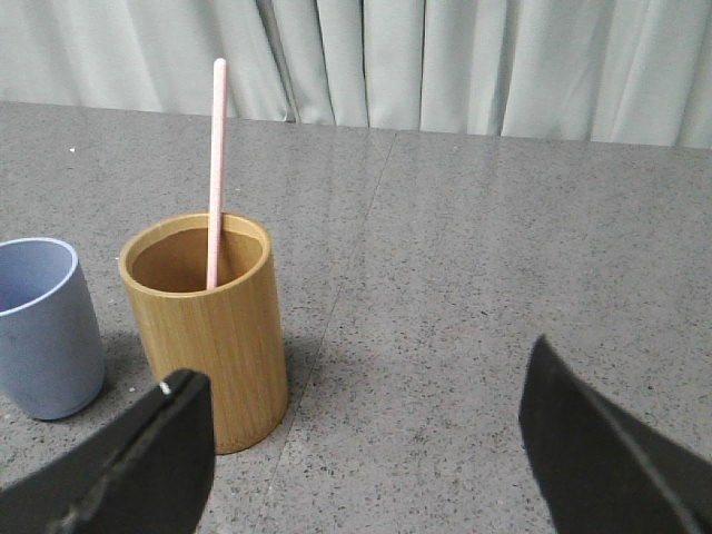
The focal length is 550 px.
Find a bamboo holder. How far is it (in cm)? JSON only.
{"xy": [220, 333], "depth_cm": 29.2}
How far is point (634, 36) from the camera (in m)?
0.637
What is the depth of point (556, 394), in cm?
9.7
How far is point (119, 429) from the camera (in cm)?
8.7
